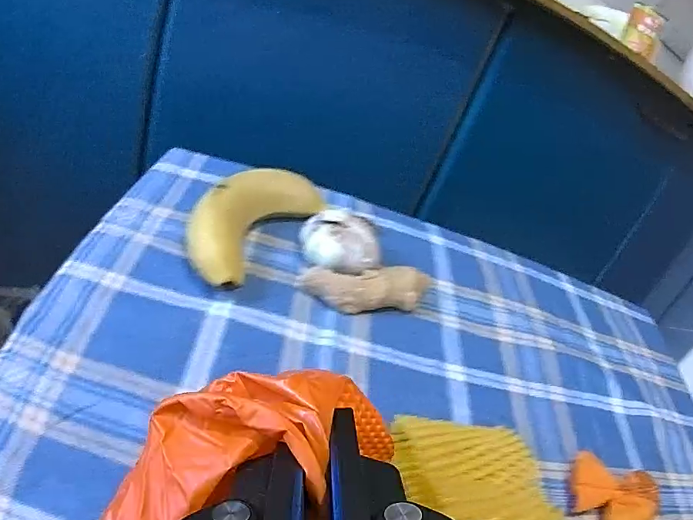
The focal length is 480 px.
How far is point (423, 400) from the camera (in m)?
0.27
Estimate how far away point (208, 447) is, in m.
0.10
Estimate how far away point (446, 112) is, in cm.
55.8
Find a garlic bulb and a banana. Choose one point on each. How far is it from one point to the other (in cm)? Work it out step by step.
Garlic bulb: pixel (339, 240), depth ~ 31.6 cm
Banana: pixel (232, 206), depth ~ 30.5 cm
Difference across the image ~ 7.4 cm
Depth difference = 31.6 - 30.5 = 1.1 cm
Distance = sqrt(difference across the image**2 + depth difference**2) = sqrt(7.4**2 + 1.1**2) = 7.5 cm
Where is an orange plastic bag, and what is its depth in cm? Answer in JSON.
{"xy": [202, 435], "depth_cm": 10.3}
